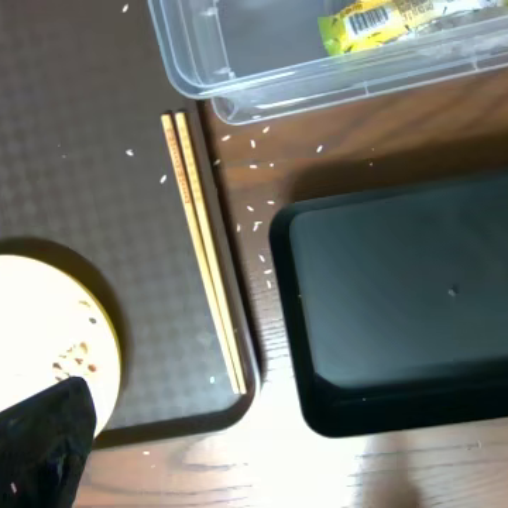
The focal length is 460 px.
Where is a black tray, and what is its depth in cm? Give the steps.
Location: (469, 294)
Edge pixels: (454, 181), (493, 416)
Span in pixels = sqrt((493 - 454)^2 + (416 - 181)^2) = 238 px
Actual span ≈ 19.0 cm
Distance = focal length * actual span / span in pixels = 460 * 19.0 / 238 = 36.7 cm
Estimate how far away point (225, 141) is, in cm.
37.1
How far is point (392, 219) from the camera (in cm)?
36.5
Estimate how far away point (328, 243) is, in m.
0.372
